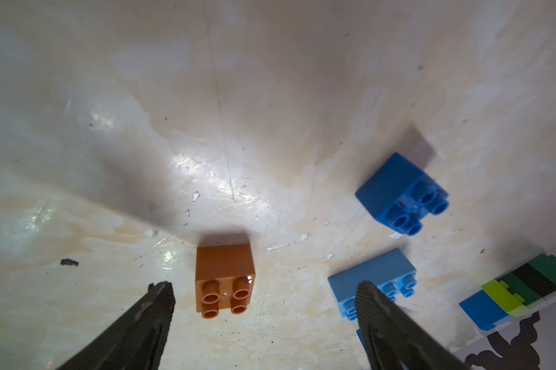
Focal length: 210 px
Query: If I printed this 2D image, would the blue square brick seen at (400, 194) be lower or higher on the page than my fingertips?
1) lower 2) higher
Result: 2) higher
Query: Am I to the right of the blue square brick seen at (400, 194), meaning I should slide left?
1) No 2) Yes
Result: 1) No
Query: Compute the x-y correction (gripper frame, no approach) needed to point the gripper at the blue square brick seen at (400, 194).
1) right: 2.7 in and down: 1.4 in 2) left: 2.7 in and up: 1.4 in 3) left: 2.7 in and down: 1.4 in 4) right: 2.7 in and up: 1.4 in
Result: 4) right: 2.7 in and up: 1.4 in
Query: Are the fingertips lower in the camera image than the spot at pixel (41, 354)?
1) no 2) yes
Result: 1) no
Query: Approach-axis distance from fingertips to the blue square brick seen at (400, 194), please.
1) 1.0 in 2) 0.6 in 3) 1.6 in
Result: 1) 1.0 in
